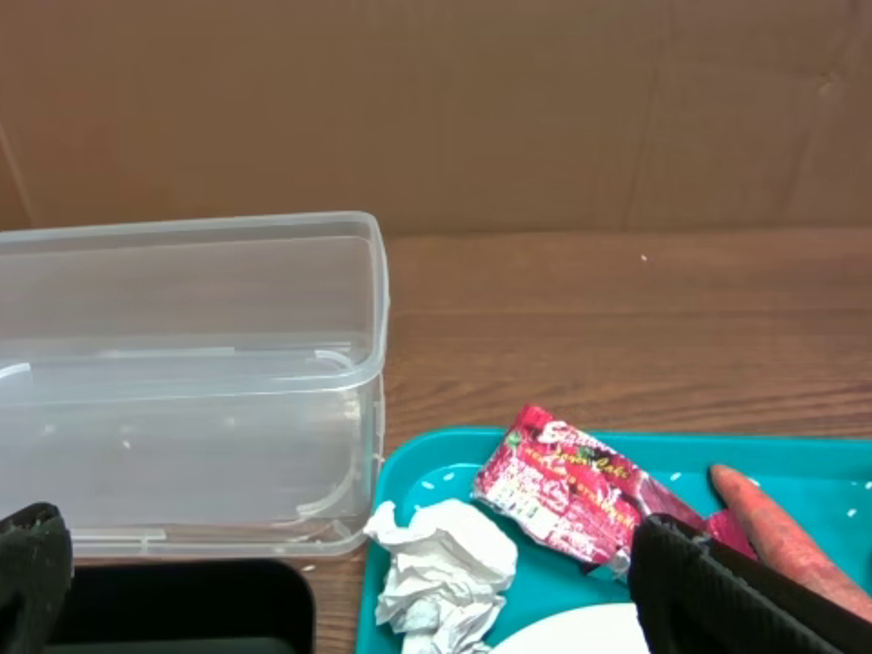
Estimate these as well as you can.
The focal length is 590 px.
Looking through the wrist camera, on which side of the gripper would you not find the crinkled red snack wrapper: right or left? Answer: left
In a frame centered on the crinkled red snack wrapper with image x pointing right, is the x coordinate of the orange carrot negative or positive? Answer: positive
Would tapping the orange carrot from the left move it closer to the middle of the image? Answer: no
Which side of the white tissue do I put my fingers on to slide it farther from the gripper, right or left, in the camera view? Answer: left
